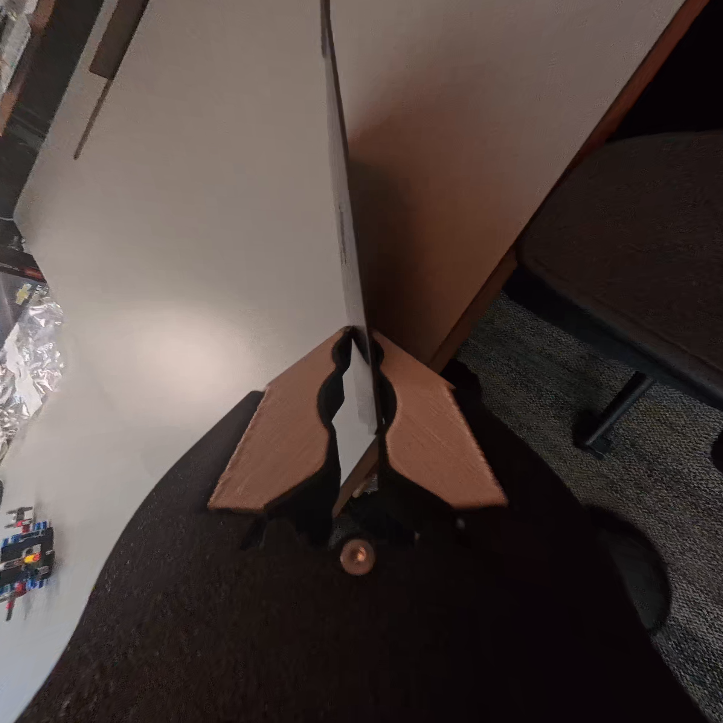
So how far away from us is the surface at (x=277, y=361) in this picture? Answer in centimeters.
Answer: 20.0 centimeters
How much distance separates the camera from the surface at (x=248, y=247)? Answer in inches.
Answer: 9.1 inches
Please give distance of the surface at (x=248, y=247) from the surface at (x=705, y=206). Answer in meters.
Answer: 0.243 meters
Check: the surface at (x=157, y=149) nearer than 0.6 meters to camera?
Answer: Yes
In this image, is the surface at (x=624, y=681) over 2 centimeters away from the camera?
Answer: Yes
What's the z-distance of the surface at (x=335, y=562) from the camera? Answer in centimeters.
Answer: 5.1 centimeters
